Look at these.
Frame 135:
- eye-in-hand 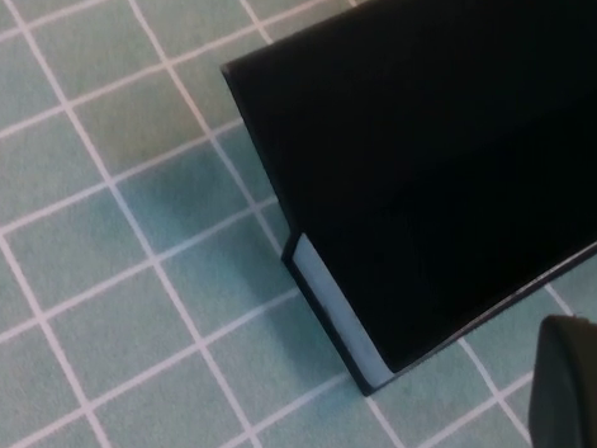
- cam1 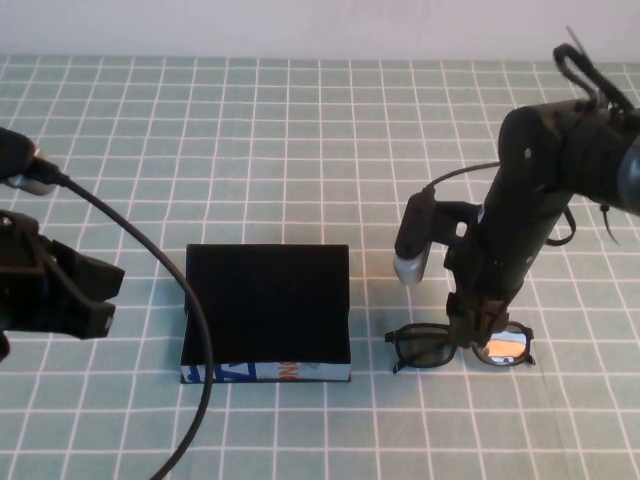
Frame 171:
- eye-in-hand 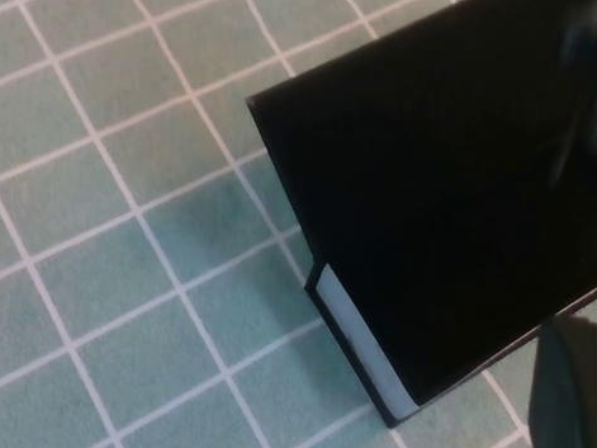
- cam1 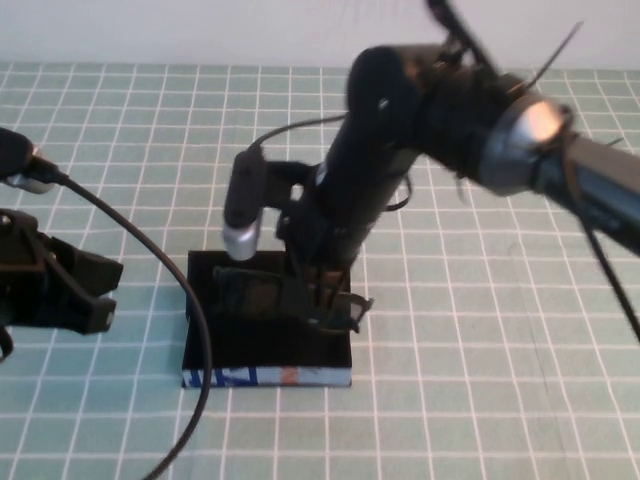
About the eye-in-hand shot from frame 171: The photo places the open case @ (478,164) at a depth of 29.5cm.
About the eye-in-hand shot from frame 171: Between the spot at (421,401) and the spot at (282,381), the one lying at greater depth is the spot at (282,381).
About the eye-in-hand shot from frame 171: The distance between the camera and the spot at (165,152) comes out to 34.5cm.
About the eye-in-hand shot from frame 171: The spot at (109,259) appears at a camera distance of 32.5cm.
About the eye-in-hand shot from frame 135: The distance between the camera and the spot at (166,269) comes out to 31.7cm.
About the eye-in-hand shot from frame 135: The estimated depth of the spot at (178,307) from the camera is 31.2cm.
